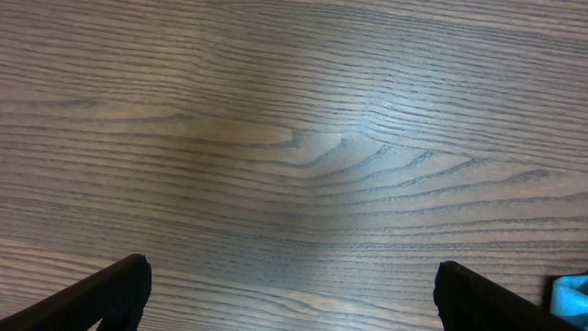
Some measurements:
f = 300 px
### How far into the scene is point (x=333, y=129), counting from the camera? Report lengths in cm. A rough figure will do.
22

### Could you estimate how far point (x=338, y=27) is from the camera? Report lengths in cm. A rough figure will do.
21

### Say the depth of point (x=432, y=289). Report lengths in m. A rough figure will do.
0.23

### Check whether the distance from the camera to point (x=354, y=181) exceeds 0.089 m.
yes

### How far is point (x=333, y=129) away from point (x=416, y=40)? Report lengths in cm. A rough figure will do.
8

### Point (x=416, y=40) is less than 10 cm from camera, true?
no

